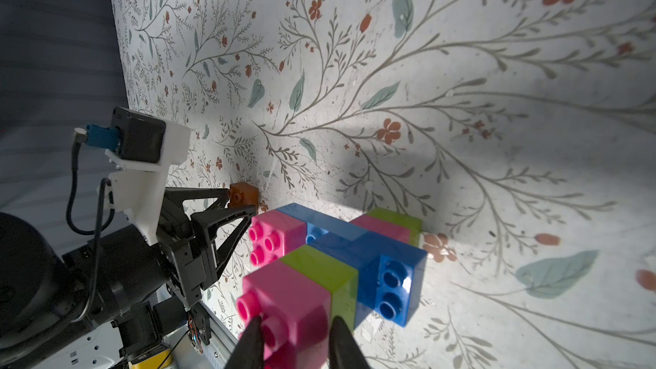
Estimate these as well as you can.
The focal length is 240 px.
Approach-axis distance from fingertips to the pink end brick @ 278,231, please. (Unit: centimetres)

5.5 centimetres

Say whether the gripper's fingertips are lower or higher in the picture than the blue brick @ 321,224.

lower

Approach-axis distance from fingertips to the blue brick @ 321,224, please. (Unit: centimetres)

6.2 centimetres

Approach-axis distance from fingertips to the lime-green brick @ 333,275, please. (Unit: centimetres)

1.4 centimetres

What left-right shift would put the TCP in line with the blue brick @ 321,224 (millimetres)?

12 millimetres to the right

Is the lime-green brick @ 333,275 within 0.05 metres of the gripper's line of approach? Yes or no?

yes

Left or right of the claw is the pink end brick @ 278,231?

left

